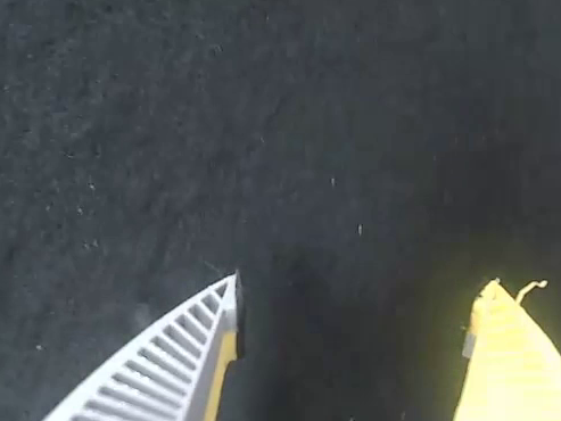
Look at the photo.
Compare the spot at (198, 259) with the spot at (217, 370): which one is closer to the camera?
the spot at (217, 370)
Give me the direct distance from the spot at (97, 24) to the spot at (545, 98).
approx. 159 millimetres
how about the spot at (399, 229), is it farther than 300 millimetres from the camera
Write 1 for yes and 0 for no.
0
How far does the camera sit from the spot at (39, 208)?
approx. 155 millimetres
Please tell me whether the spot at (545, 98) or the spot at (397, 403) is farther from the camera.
the spot at (545, 98)
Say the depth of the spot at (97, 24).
approx. 170 millimetres
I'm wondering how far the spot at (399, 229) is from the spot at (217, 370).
approx. 86 millimetres
